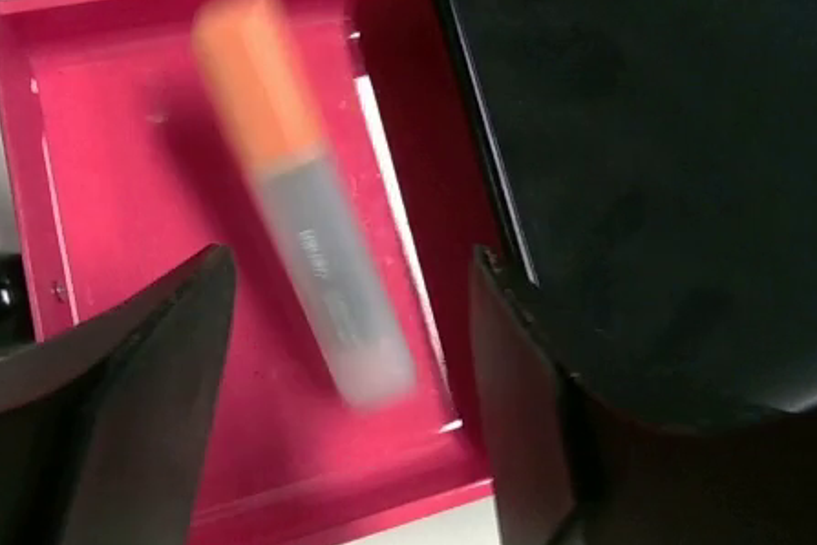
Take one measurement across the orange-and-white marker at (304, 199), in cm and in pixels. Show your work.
Physical span ≈ 2.3 cm
Edge pixels: (264, 214), (340, 186)
Span in pixels = √((340 - 264)² + (214 - 186)²) = 81 px
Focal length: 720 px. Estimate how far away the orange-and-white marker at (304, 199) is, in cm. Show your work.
Depth = focal length · physical span / span in pixels = 720 · 2.3 / 81 = 20.4 cm
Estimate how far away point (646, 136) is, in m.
0.228
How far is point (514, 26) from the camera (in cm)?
22.0
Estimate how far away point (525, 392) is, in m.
0.098
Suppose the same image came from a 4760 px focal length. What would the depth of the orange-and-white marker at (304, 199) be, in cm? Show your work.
Depth = focal length · physical span / span in pixels = 4760 · 2.3 / 81 = 135.2 cm
